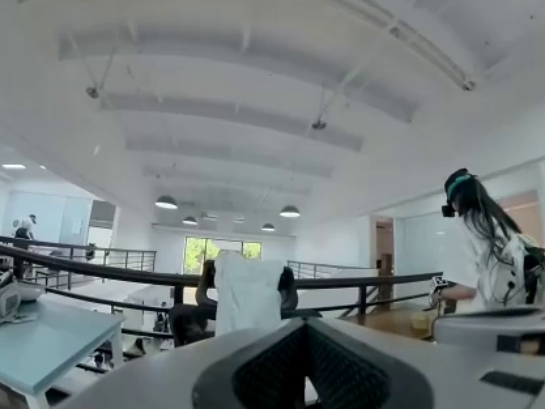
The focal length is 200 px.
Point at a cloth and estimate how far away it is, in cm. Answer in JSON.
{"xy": [245, 282], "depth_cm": 48.2}
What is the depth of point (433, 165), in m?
2.698
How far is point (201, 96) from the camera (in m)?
2.895
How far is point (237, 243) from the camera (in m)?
6.777
